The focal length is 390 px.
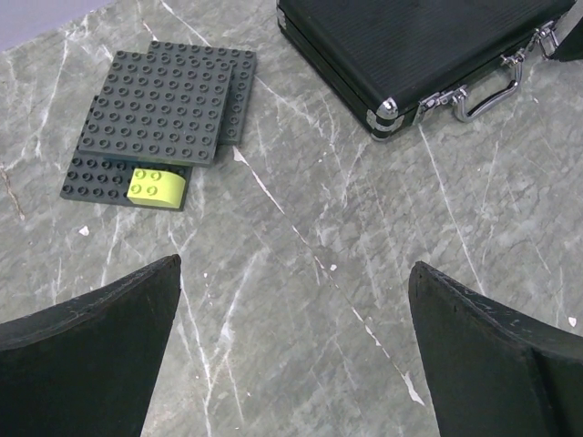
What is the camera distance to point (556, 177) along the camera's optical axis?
1.412 feet

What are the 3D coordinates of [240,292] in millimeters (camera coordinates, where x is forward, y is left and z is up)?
(390, 49, -73)

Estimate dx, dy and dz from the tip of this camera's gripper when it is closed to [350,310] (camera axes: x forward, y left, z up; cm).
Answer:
(23.4, -5.7, -7.2)

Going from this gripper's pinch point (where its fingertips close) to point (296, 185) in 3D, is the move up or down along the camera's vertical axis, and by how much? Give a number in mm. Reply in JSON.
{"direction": "up", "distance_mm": 55}

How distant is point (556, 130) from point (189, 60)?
0.433 metres

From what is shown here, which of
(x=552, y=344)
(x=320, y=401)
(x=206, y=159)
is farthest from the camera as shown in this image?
(x=206, y=159)

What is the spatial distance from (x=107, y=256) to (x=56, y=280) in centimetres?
5.3

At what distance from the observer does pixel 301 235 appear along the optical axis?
1.345 ft

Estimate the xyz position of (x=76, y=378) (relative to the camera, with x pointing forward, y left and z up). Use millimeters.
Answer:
(86, 46, -34)

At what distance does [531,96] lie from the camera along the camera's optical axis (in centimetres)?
46.9

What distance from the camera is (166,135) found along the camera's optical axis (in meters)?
0.394

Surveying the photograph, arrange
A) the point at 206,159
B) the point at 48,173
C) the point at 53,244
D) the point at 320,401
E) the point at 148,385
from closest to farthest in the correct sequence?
the point at 148,385 < the point at 320,401 < the point at 206,159 < the point at 53,244 < the point at 48,173

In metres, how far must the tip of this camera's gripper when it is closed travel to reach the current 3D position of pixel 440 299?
0.057

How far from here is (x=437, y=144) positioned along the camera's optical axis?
446 mm

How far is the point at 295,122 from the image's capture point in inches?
18.00

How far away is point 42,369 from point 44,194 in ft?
1.374

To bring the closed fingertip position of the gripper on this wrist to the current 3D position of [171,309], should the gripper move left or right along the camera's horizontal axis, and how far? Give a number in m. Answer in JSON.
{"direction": "left", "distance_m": 0.044}

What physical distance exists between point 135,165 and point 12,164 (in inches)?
5.59

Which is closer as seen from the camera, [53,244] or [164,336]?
[164,336]

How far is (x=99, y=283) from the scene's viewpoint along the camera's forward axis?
0.395 meters

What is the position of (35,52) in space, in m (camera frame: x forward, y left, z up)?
(0.495, 0.313, 0.204)

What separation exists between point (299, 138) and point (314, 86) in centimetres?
7.5

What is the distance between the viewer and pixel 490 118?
1.501ft

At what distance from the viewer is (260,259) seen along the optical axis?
40.2 centimetres

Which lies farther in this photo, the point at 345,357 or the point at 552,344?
the point at 345,357

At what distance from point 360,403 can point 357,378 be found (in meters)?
0.022

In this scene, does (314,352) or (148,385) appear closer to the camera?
(148,385)
